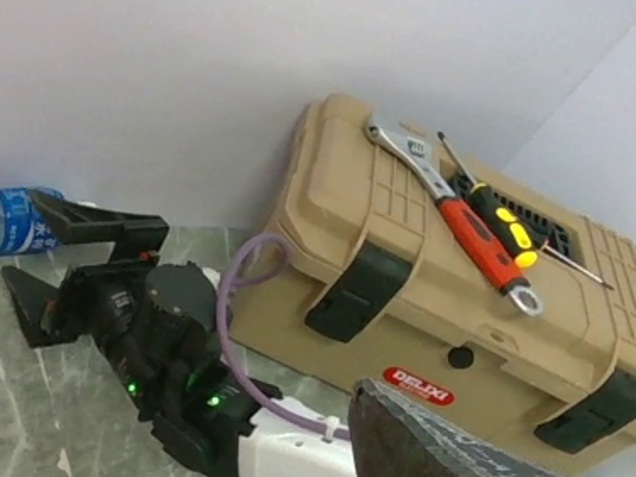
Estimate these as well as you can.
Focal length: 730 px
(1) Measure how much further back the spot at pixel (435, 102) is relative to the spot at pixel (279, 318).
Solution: about 17.9 centimetres
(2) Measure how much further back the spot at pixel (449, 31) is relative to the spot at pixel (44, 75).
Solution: about 18.8 centimetres
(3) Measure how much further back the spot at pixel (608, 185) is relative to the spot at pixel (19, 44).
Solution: about 35.0 centimetres
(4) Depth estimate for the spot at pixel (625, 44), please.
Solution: about 95.8 centimetres
